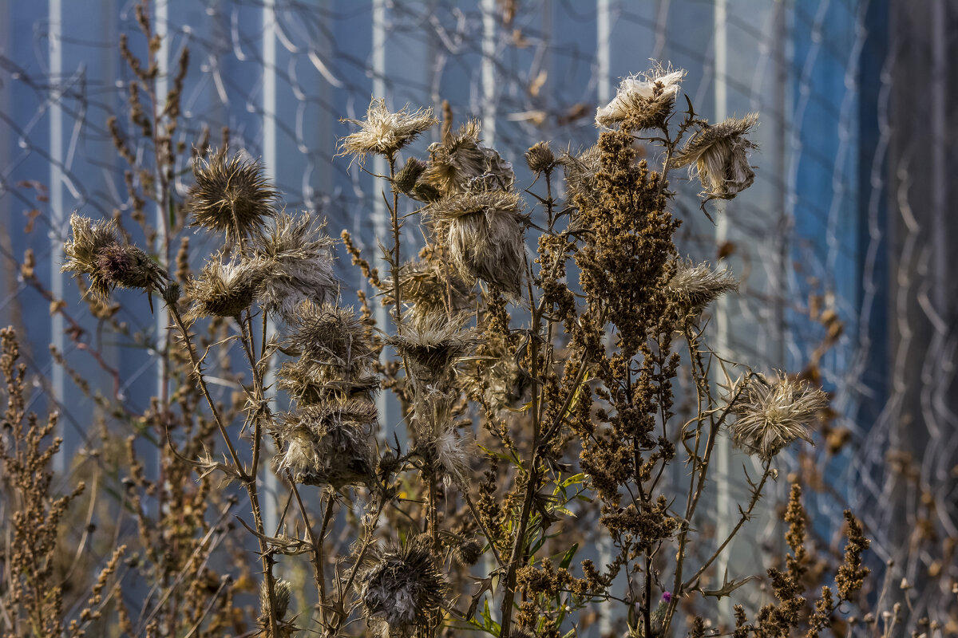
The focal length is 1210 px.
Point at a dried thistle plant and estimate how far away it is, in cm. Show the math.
Position in the image: (295, 264)
Edge pixels: (293, 316), (296, 217)
Size in pixels = √((296 - 293)² + (316 - 217)²) = 99 px
Actual size ≈ 3.7 cm
Distance = focal length · actual size / size in pixels = 1210 · 3.7 / 99 = 45.2 cm
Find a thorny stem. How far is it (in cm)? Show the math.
Position in the image: (394, 241)
Edge pixels: (393, 155), (398, 331)
Size in pixels = √((398 - 393)² + (331 - 155)²) = 176 px
Actual size ≈ 7.1 cm
Distance = focal length · actual size / size in pixels = 1210 · 7.1 / 176 = 48.8 cm
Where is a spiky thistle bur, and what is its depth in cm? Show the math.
Position in the image: (484, 236)
Edge pixels: (460, 193), (518, 296)
Size in pixels = √((518 - 460)² + (296 - 193)²) = 118 px
Actual size ≈ 4.3 cm
Distance = focal length · actual size / size in pixels = 1210 · 4.3 / 118 = 44.1 cm
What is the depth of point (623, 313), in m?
0.461
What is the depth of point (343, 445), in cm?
41.2
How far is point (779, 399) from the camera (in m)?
0.466
